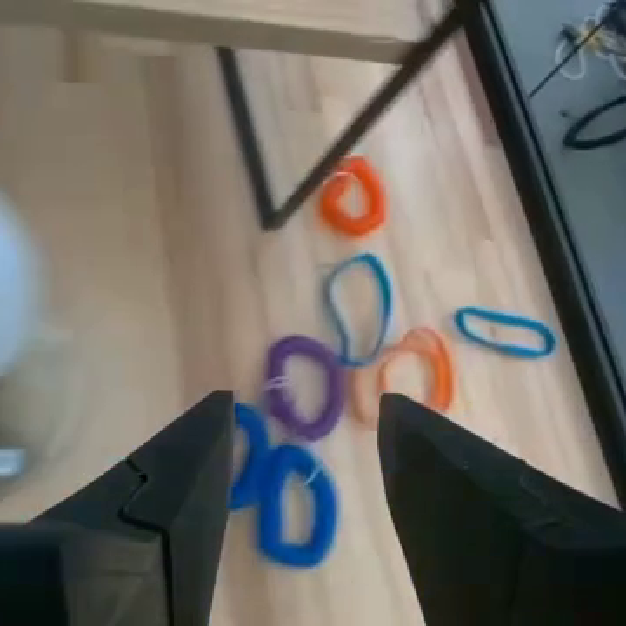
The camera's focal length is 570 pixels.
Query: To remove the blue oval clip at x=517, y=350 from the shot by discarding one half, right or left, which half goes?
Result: Right
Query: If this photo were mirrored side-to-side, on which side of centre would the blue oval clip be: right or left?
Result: Left
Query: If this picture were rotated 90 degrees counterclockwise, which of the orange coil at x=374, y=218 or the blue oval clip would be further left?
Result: The orange coil
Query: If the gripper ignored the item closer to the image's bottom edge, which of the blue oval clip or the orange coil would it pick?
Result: The orange coil
